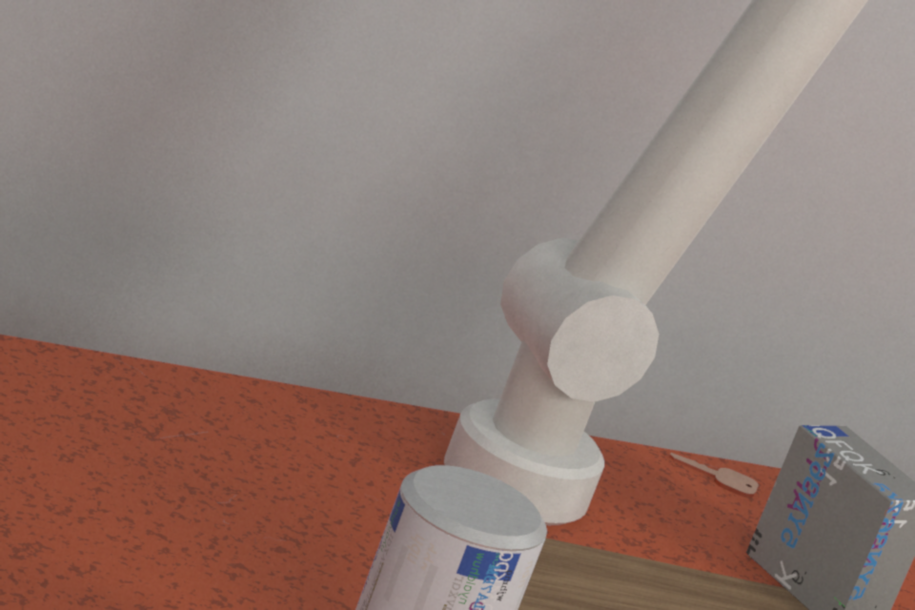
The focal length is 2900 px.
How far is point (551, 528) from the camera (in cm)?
153.8
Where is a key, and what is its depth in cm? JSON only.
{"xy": [722, 477], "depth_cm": 167.0}
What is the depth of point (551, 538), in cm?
152.8
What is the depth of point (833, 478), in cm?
153.8
